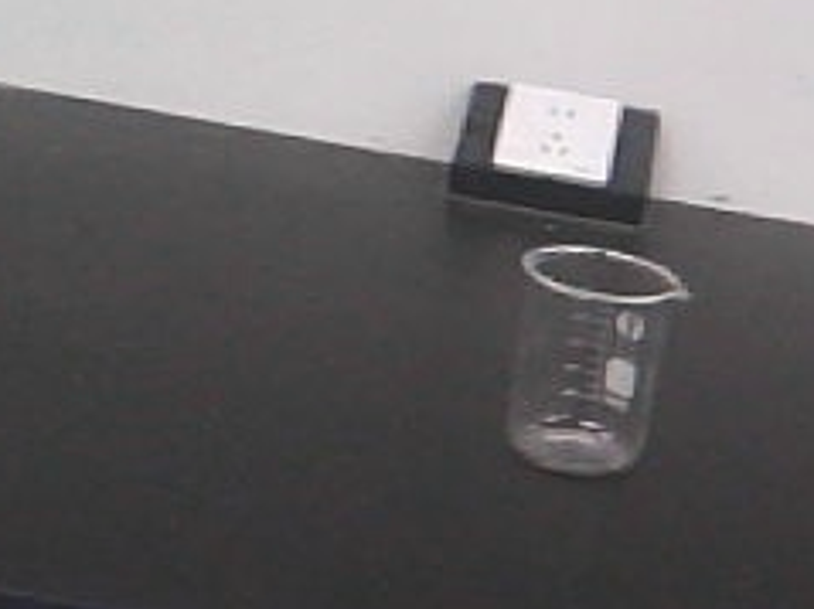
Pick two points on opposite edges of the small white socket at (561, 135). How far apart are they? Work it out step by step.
Real size ≈ 8.6 cm
Edges: (500, 125), (614, 144)
Size in the image = √((614 - 500)² + (144 - 125)²) = 116 px
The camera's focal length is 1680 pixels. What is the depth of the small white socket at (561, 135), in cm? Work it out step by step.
Distance = focal length × real size / size in the image = 1680 × 8.6 / 116 = 124.6 cm
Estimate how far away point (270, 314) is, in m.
0.968
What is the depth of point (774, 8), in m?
1.244
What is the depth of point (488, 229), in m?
1.169
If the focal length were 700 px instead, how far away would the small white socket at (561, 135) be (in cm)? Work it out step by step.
Distance = focal length × real size / size in the image = 700 × 8.6 / 116 = 51.9 cm
